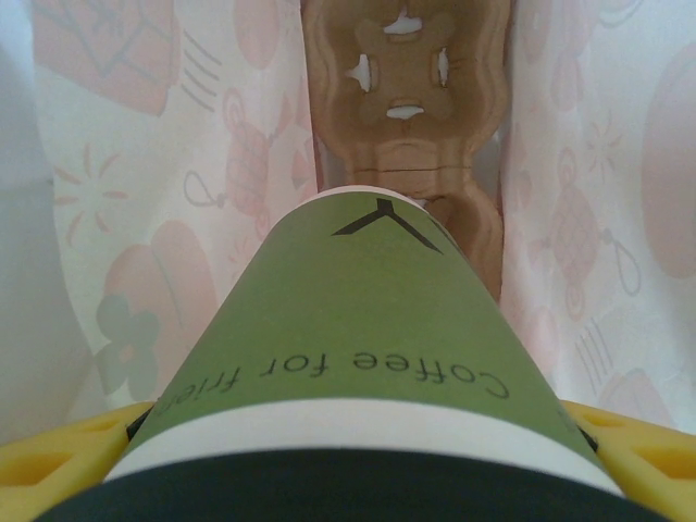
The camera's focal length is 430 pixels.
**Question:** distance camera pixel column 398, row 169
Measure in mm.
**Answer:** 240 millimetres, roughly.

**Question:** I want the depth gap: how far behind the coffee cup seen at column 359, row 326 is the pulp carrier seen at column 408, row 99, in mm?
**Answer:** 175 millimetres, approximately.

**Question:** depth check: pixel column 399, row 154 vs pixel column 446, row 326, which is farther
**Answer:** That's pixel column 399, row 154.

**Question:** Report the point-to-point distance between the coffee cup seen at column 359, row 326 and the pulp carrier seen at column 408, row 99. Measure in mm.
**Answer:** It's about 206 millimetres.

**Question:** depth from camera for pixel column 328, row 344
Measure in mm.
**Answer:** It's roughly 63 millimetres from the lens.

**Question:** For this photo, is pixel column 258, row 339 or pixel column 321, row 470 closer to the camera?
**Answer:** Pixel column 321, row 470 is closer.

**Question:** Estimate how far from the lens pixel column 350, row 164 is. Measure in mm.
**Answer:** It's 241 millimetres away.

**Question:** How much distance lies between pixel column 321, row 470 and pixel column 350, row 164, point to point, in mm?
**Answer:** Somewhere around 210 millimetres.

